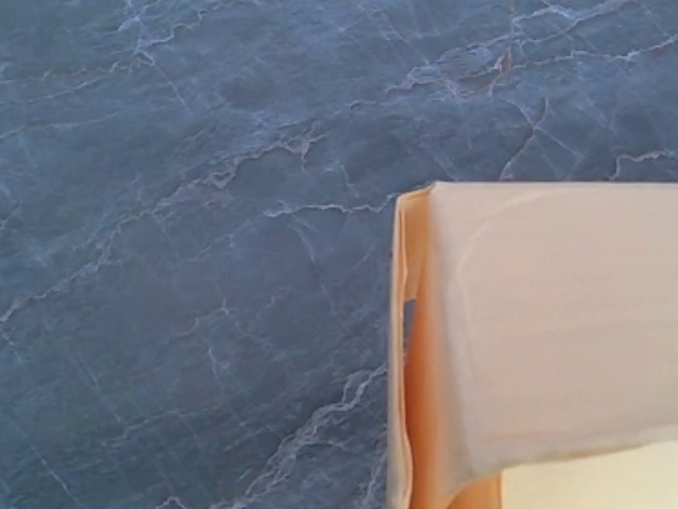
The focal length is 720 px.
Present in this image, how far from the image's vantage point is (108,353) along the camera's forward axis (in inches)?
6.78

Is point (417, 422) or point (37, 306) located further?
point (37, 306)

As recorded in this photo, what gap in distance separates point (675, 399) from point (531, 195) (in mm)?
27

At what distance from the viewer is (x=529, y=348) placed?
0.063 metres

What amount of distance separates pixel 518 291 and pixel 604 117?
0.163m

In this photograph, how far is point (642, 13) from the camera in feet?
0.764

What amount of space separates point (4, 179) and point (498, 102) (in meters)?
0.136

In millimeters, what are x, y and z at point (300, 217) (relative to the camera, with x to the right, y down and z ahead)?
(-10, -9, 192)

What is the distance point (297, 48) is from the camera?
21.8 cm

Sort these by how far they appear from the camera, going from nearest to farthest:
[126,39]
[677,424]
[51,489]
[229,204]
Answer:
[677,424], [51,489], [229,204], [126,39]

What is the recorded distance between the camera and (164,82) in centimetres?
21.0

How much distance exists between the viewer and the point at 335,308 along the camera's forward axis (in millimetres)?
180

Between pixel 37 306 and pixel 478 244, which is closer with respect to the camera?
pixel 478 244

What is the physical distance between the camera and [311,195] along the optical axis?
0.639 ft

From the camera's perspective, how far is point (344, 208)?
19.3cm

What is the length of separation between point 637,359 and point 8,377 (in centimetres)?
14.9

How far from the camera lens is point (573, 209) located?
7.5 centimetres

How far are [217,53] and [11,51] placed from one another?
0.056m

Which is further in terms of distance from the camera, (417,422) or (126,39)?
(126,39)

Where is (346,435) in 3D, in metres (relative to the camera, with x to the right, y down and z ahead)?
(0.002, 0.042, 0.165)

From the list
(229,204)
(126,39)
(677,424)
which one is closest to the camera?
(677,424)

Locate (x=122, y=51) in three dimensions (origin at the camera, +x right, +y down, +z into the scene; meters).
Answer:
(-0.061, -0.057, 0.215)
